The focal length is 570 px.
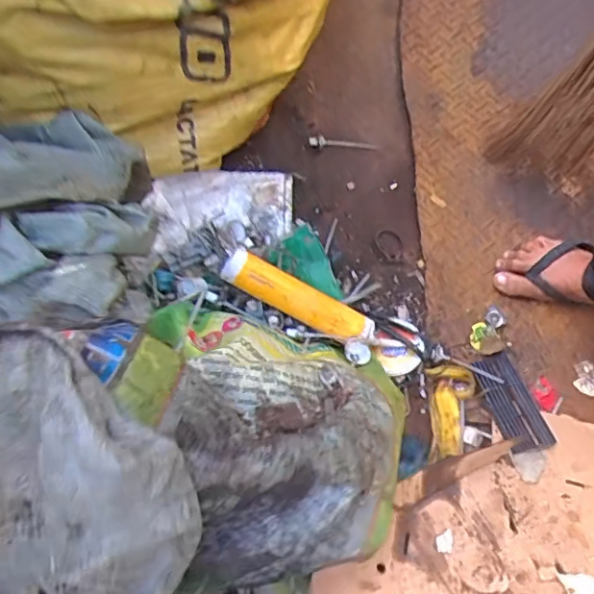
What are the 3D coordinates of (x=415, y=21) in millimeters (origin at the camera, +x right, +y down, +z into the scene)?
(213, -494, 1030)

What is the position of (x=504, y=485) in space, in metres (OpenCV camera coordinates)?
(0.263, 0.240, 0.728)

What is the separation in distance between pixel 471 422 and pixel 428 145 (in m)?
0.46

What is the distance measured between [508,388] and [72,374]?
620 mm

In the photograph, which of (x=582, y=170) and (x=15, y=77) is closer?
(x=15, y=77)

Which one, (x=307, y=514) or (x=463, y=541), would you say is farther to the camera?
(x=463, y=541)

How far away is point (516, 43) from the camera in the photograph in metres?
1.03

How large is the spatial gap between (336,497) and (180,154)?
0.52 m

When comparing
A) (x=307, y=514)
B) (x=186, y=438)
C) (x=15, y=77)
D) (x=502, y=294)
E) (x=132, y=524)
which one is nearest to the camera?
(x=132, y=524)

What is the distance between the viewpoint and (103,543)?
0.38 metres

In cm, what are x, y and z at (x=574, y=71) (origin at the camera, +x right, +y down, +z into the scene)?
(38.2, -31.0, 78.9)

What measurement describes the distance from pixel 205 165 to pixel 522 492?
0.63 metres

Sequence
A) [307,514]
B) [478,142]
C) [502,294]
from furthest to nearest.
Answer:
[478,142], [502,294], [307,514]

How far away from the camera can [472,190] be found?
0.94 m

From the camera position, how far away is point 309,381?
2.070 ft

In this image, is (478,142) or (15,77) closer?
(15,77)

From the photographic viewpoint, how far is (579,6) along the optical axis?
42.34 inches

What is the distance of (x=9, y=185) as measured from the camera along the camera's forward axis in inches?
23.14

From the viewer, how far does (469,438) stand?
0.80 meters

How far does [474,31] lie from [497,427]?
2.315ft

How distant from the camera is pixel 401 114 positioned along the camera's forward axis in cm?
102.1

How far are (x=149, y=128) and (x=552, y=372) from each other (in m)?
0.67

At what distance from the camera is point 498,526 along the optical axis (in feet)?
2.27
